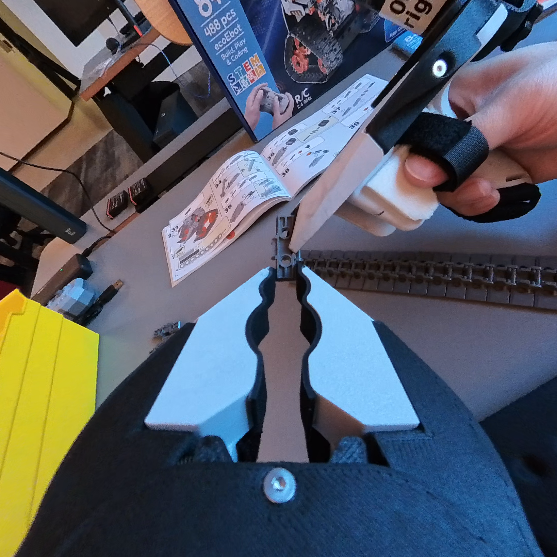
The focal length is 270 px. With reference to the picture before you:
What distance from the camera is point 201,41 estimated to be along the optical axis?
337 millimetres

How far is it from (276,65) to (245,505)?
17.89 inches

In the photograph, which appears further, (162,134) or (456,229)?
(162,134)

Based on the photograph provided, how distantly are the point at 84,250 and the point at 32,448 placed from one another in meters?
0.355

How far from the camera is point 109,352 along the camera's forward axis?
345 millimetres

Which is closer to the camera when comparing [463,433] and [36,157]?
[463,433]

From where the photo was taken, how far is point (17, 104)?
5.154 metres

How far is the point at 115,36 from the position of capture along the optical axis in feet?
5.047

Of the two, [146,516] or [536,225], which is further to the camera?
[536,225]

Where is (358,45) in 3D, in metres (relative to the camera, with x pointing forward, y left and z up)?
(0.387, -0.110, 0.313)

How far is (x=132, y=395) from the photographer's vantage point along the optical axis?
0.232 ft

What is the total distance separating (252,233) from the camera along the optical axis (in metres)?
0.333

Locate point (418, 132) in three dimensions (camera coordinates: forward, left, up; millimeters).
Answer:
(132, -67, 69)

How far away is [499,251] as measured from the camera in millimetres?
193

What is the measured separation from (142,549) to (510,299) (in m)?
0.220

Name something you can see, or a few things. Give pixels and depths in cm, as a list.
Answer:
- open instruction booklet (244, 197): 34.2 cm
- upright toy box (261, 38): 35.1 cm

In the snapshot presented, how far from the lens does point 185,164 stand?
1.708 ft

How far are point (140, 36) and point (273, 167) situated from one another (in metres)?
1.410
